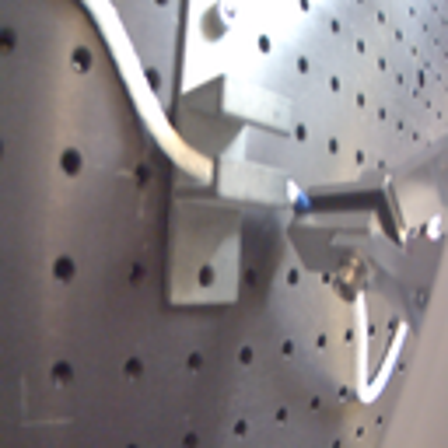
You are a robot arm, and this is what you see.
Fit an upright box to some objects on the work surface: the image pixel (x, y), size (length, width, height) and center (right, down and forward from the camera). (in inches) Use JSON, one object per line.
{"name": "gray metal bracket", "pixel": [204, 232], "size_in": [2.1, 1.1, 1.1], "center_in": [0.0, -0.2, 4.8]}

